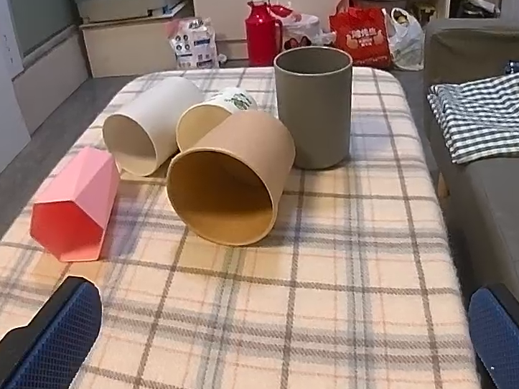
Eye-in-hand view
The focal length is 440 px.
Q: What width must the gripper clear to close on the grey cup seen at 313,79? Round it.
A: 7 cm.
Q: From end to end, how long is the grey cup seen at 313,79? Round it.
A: 12 cm.
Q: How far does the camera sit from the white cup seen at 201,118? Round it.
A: 41 cm.
